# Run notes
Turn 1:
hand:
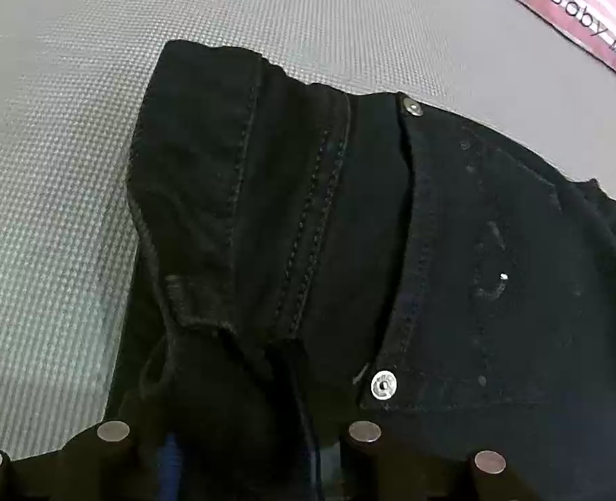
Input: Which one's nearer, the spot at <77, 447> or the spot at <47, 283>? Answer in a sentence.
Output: Between the spot at <77, 447> and the spot at <47, 283>, the one that comes first in depth is the spot at <77, 447>.
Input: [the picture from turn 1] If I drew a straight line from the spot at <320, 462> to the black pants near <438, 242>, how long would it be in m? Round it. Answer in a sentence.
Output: The estimated distance from the black pants near <438, 242> to the spot at <320, 462> is 0.10 metres.
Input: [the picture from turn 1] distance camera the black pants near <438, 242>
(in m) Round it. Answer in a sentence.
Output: The image puts the black pants near <438, 242> at a depth of 0.16 metres.
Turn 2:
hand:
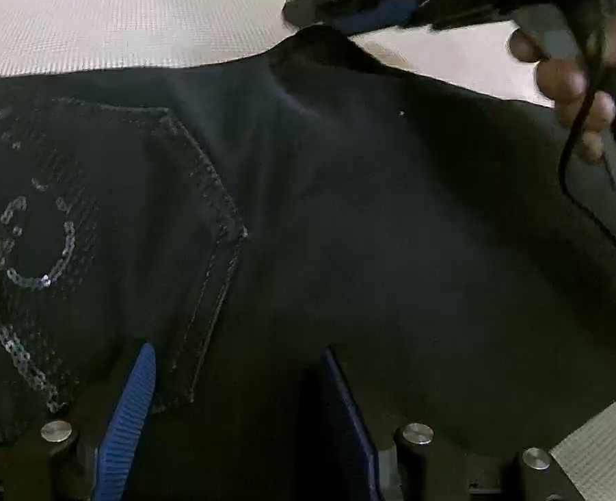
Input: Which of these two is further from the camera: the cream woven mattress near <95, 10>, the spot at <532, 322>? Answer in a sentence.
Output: Of the cream woven mattress near <95, 10> and the spot at <532, 322>, the camera is farther from the cream woven mattress near <95, 10>.
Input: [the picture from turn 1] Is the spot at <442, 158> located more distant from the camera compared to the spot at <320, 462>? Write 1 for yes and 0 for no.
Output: 1
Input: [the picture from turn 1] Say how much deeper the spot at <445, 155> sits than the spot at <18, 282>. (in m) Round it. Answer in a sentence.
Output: Along the depth axis, the spot at <445, 155> lies beyond the spot at <18, 282> by 0.03 metres.
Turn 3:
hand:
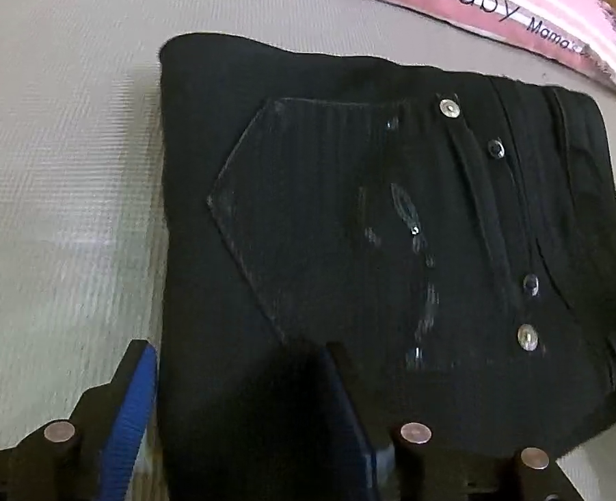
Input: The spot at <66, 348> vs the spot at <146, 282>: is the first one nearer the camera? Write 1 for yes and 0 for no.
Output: 1
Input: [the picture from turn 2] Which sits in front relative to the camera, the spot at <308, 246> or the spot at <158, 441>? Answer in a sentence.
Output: Between the spot at <308, 246> and the spot at <158, 441>, the lens is nearest to the spot at <158, 441>.
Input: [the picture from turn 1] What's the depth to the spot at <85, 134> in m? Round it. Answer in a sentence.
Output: The image puts the spot at <85, 134> at a depth of 0.18 metres.
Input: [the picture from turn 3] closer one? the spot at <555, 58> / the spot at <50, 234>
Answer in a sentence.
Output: Looking at the spot at <555, 58> and the spot at <50, 234>, the camera sits closer to the spot at <50, 234>.
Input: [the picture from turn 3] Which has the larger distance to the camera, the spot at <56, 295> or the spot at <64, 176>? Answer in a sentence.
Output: From the camera's viewpoint, the farther of the spot at <56, 295> and the spot at <64, 176> is the spot at <64, 176>.
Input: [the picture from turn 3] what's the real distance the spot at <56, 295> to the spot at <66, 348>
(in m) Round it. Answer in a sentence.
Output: Taking depth into account, the spot at <56, 295> and the spot at <66, 348> are 0.02 metres apart.
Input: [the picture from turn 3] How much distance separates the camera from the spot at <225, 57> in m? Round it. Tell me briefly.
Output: The depth of the spot at <225, 57> is 0.18 metres.
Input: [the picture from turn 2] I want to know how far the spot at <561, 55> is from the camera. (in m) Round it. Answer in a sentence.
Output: The spot at <561, 55> has a depth from the camera of 0.14 metres.
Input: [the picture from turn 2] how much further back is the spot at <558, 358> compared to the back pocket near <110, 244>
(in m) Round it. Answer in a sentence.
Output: From the viewpoint, the spot at <558, 358> is farther than the back pocket near <110, 244> by approximately 0.04 metres.
